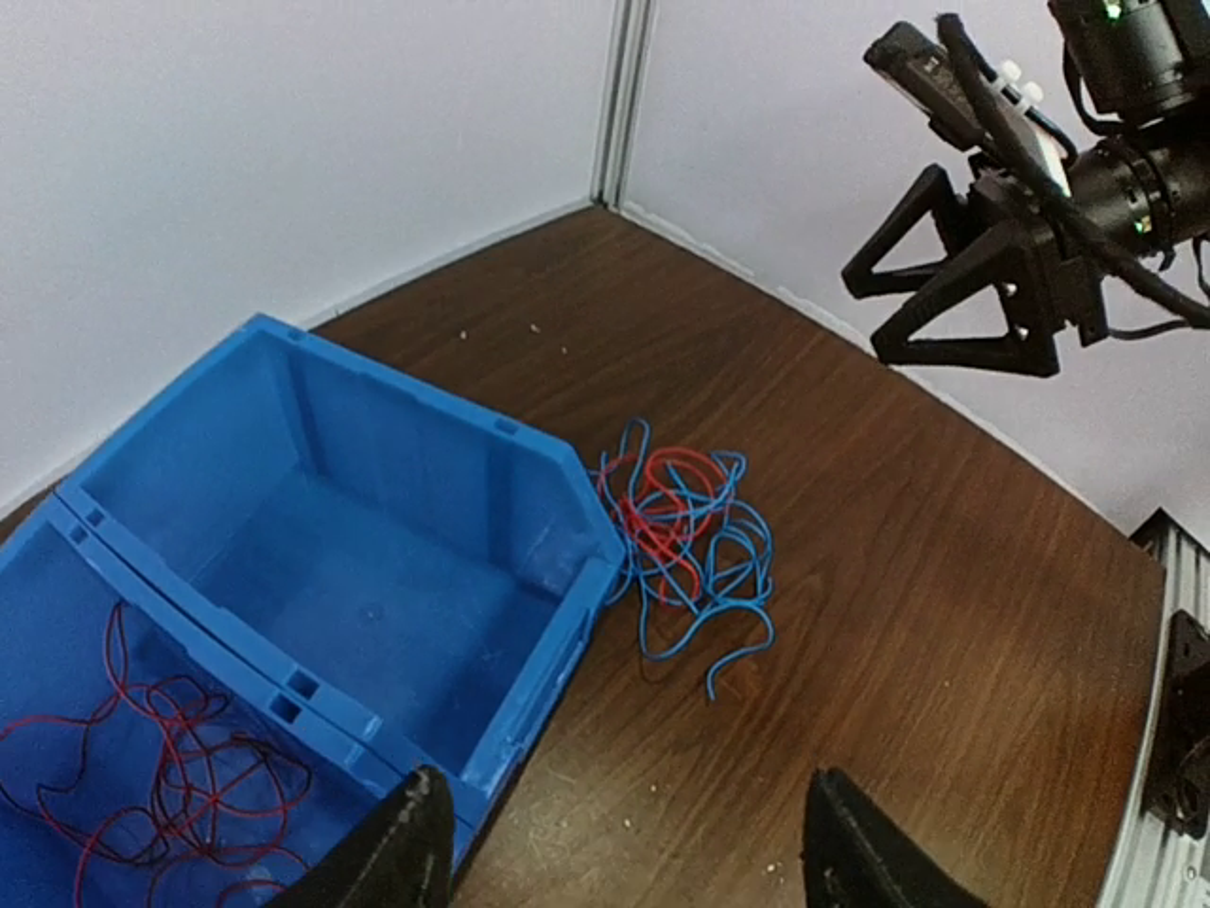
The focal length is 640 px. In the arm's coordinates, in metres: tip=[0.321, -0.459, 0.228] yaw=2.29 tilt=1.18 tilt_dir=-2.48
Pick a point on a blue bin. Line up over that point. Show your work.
Blue bin: at (392, 547)
Going straight down, the gripper lands at: (565, 903)
Error right in the picture ≈ -0.113 m
Error up in the picture ≈ 0.185 m
Picture right, in the arm's axes = (cos(yaw), sin(yaw)) = (cos(2.29), sin(2.29)) = (-0.659, 0.752)
Picture up, in the arm's axes = (-sin(yaw), cos(yaw)) = (-0.752, -0.659)
Move = error right × picture right + error up × picture up = -0.113 × (-0.659, 0.752) + 0.185 × (-0.752, -0.659) = (-0.065, -0.207) m
New position = tip + move = (0.321, -0.459) + (-0.065, -0.207) = (0.256, -0.666) m
Distance to move = √((-0.065)² + (-0.207)²) = 0.217 m
Lined up to begin with (within 0.02 m)? 0.217 ≥ 0.02, so no
